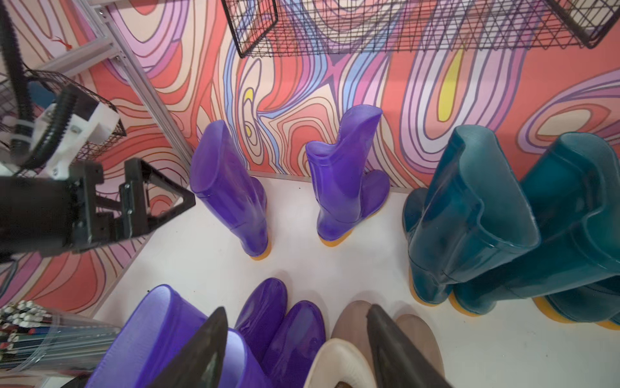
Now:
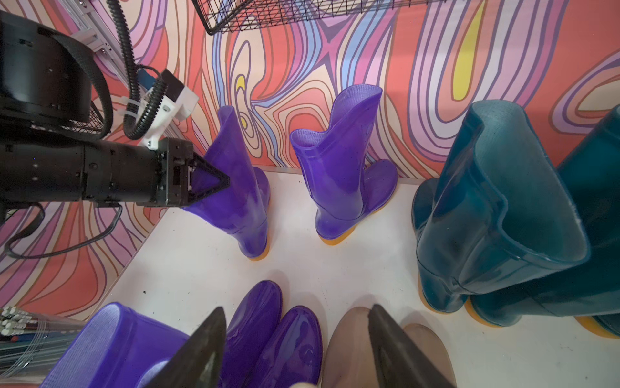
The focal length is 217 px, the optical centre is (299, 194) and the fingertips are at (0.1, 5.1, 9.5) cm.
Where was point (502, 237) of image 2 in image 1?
[480, 230]
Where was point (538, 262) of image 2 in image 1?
[506, 248]
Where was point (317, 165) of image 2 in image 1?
[327, 172]
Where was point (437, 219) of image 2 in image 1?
[426, 222]
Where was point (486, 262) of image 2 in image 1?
[467, 252]
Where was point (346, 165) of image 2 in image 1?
[349, 174]
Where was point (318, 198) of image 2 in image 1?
[325, 202]
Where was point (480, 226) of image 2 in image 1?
[463, 225]
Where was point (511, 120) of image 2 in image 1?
[485, 142]
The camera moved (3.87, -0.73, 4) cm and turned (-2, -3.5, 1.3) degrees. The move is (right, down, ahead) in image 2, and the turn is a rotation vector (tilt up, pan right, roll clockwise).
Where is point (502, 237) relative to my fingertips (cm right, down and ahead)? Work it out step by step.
Same point in image 1: (480, 230)
Lens distortion: small
Corrected for the turn = (480, 230) rotated by (2, 3.5, -1.3) degrees = (503, 220)
Disparity in y = 220 - 237 = -17 px
Pixels from centre = 220 - 194 = 26 px
Depth = (focal length * move down - pixels from centre * move ahead) / disparity = (217 * (-0.73) - 26 * 4) / (-17) = (-158.41 - 104) / (-17) = -262.41 / (-17) = 15.4 cm
Right of the camera ≈ 14.4 cm
Down from the camera ≈ 2.9 cm
Offset = (right, down, depth) - fingertips = (14.4, 2.9, 15.4) - (0.1, 5.1, 9.5) = (14.3, -2.2, 5.9) cm
Between the fingers? no
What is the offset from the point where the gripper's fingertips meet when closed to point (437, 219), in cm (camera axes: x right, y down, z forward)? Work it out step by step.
Same point in image 1: (426, 222)
Lens distortion: small
Corrected for the turn = (426, 222) rotated by (2, 3.5, -1.3) degrees = (445, 212)
Disparity in x = 445 - 437 = 8 px, too small to triangulate
Depth ≈ 26.8 cm
Right of the camera ≈ 17.1 cm
Down from the camera ≈ 2.9 cm
Offset = (right, down, depth) - fingertips = (17.1, 2.9, 26.8) - (0.1, 5.1, 9.5) = (17.0, -2.2, 17.3) cm
Between the fingers? no
